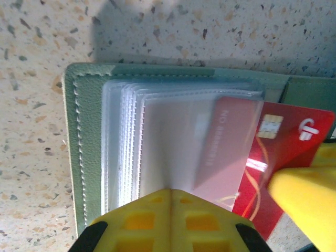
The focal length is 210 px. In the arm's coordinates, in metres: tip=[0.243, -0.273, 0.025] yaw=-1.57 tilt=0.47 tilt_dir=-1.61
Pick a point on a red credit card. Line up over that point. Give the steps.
Red credit card: at (286, 136)
Where the gripper would land: (157, 180)
Gap right in the image ≈ 0.053 m
Gap up in the image ≈ 0.026 m
Image right, in the arm's axes = (cos(yaw), sin(yaw)) = (cos(-1.57), sin(-1.57)) = (0.001, -1.000)
Image up, in the arm's axes = (-sin(yaw), cos(yaw)) = (1.000, 0.001)
Move = gap right × image right + gap up × image up = 0.053 × (0.001, -1.000) + 0.026 × (1.000, 0.001) = (0.026, -0.053) m
Target = tip + move = (0.243, -0.273) + (0.026, -0.053) = (0.269, -0.326) m
Length of the move = √(0.026² + (-0.053)²) = 0.059 m
Lined up before the move (within 0.02 m)? 0.059 ≥ 0.02, so no
